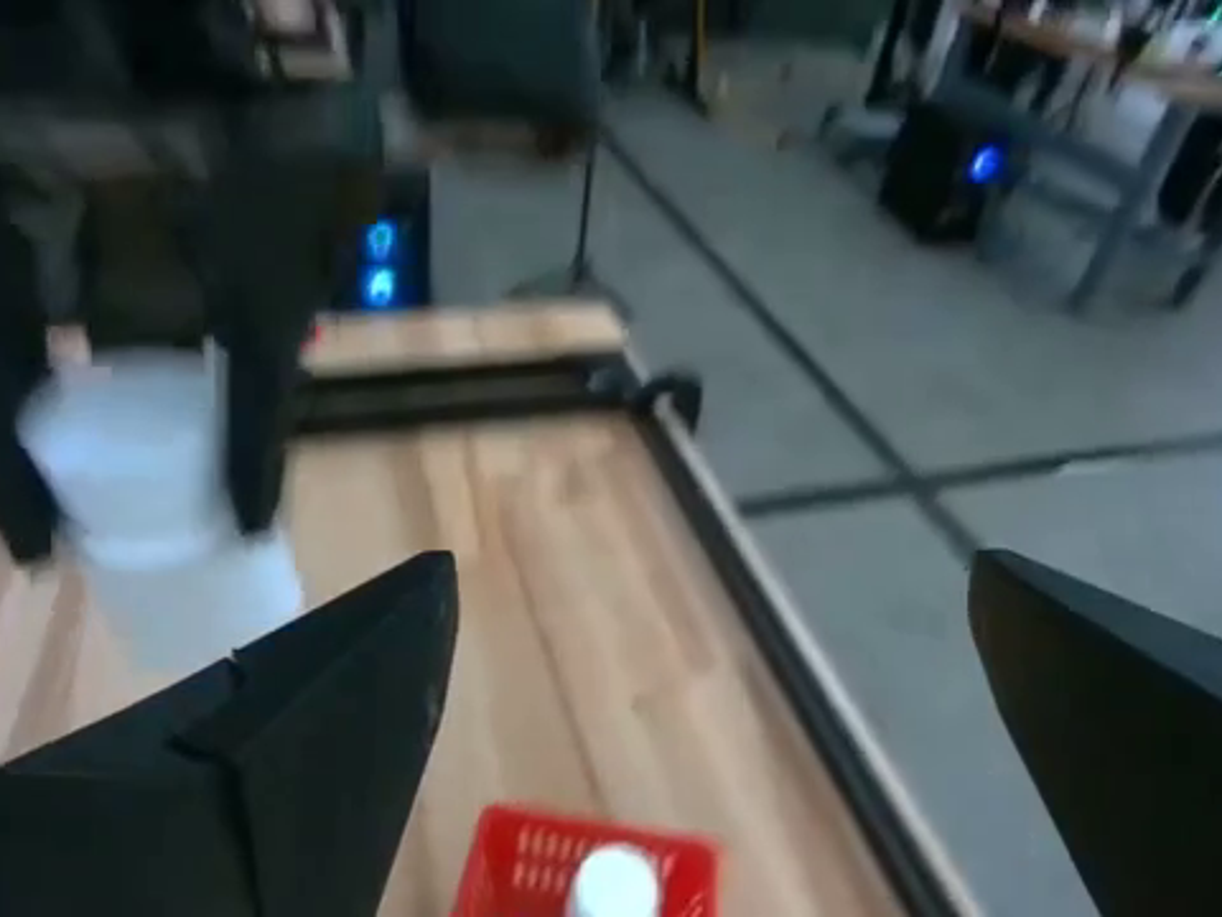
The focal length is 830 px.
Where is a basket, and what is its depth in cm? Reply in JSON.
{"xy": [528, 849], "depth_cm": 39.3}
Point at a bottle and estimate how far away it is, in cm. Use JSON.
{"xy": [602, 869], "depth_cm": 35.8}
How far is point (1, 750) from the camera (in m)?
0.430
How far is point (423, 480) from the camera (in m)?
0.642
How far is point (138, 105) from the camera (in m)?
0.145
